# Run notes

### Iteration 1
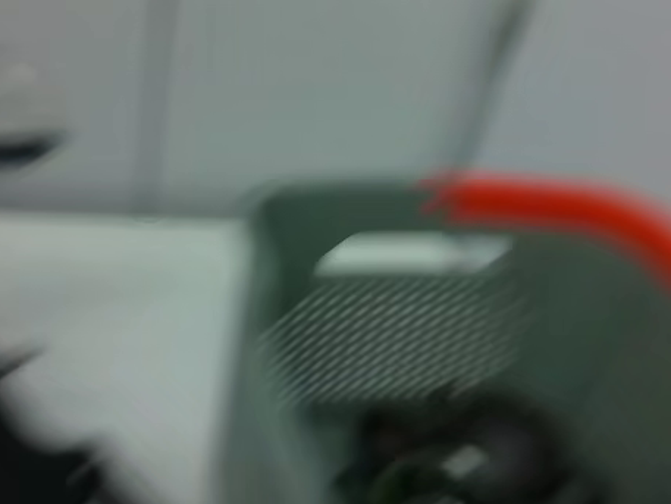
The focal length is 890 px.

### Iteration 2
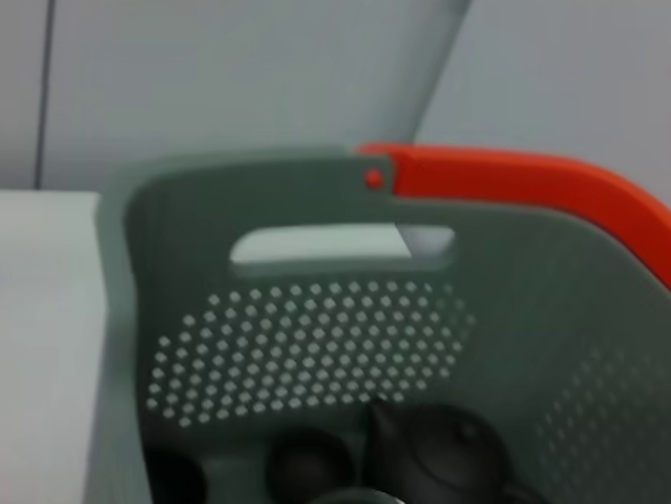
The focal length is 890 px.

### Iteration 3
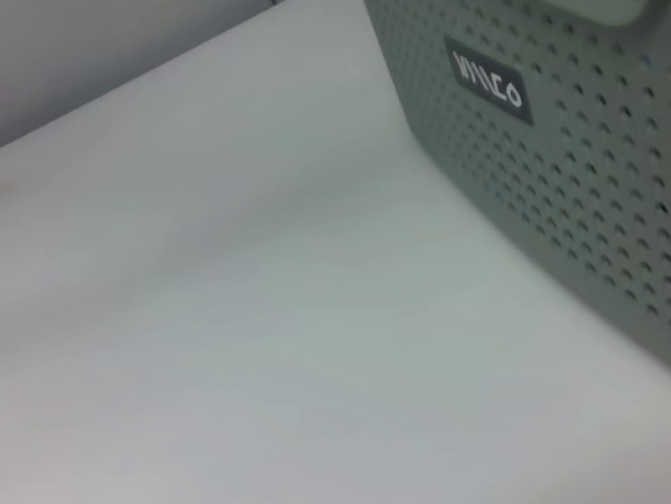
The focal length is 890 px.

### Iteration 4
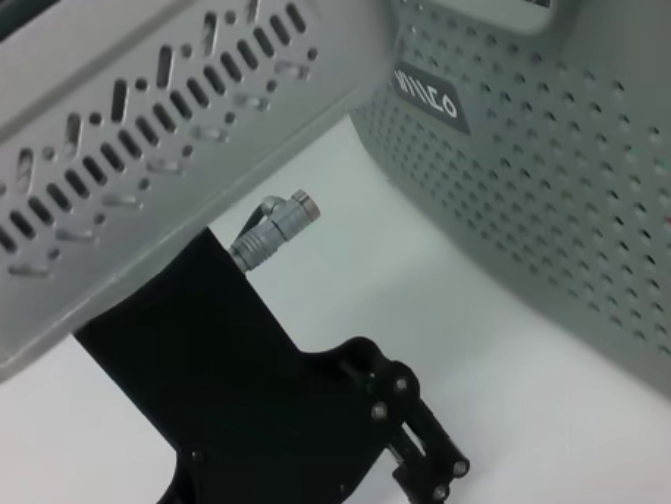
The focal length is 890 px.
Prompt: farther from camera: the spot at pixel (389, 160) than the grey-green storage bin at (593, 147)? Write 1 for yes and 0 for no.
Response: 1

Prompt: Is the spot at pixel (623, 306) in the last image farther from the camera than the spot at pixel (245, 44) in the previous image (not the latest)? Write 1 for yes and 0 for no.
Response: 0

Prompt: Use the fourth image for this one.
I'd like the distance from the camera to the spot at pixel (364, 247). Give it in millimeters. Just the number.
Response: 435

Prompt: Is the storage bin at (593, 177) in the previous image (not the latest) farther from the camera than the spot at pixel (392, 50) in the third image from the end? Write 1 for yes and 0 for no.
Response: 0

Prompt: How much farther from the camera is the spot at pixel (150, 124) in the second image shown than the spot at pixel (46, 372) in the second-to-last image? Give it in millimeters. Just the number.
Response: 159

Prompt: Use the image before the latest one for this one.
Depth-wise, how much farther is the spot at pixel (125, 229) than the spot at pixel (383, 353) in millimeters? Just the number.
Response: 144

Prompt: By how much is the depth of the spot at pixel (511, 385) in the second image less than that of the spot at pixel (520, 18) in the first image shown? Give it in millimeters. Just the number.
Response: 204

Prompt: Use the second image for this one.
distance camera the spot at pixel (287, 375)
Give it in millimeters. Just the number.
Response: 441

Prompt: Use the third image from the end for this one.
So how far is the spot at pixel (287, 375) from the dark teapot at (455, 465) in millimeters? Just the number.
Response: 93

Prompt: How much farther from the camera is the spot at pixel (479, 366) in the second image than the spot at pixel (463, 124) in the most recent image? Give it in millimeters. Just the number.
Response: 163

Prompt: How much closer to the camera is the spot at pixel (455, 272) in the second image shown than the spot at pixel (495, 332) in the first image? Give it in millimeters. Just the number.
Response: 121

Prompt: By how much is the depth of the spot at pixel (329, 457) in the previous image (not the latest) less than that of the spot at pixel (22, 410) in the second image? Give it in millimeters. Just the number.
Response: 105

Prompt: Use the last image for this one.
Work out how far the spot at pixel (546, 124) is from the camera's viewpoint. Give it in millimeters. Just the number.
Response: 263

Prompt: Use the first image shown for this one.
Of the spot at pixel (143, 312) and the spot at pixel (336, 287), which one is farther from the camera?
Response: spot at pixel (143, 312)

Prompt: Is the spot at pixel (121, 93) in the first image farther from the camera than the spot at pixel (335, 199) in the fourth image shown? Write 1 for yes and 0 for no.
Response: 1

